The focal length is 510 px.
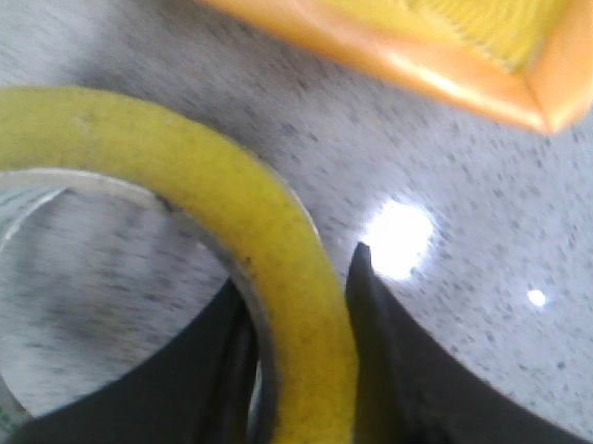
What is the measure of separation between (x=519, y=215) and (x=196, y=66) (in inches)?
5.16

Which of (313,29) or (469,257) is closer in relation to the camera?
(313,29)

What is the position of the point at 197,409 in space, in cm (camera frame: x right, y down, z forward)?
(-1.2, 2.3, 6.4)

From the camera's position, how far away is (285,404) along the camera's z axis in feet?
0.308

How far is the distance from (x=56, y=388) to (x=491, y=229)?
6.64 inches

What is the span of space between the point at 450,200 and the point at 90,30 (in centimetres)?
14.6

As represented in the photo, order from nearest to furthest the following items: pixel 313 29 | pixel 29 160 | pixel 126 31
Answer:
pixel 29 160 → pixel 313 29 → pixel 126 31

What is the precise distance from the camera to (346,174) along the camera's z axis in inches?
7.35

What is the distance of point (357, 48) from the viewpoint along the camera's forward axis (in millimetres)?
115

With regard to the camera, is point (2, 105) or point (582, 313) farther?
point (582, 313)

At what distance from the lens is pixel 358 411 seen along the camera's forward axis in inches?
3.77

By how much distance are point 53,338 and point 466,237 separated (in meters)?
0.155

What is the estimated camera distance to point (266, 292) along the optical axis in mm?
93

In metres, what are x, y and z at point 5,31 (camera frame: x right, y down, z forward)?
(-0.106, -0.069, 0.186)

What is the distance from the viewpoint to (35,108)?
0.287 feet

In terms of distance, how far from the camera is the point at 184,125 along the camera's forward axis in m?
0.092

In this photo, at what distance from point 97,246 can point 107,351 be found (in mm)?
38

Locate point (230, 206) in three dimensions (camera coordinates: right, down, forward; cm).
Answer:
(-1.2, -0.3, 9.1)

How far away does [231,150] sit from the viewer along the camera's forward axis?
0.093m

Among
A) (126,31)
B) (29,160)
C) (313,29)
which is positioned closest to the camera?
(29,160)

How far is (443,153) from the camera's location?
186 mm

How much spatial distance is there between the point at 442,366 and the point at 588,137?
0.147m
